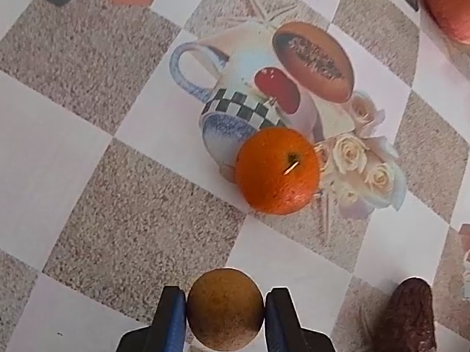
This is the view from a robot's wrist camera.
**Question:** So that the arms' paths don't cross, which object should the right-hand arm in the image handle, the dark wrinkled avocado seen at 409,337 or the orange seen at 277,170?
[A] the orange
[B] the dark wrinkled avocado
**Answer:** [B]

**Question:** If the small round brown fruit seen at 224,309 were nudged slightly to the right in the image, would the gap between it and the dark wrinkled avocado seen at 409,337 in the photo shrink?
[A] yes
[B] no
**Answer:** [A]

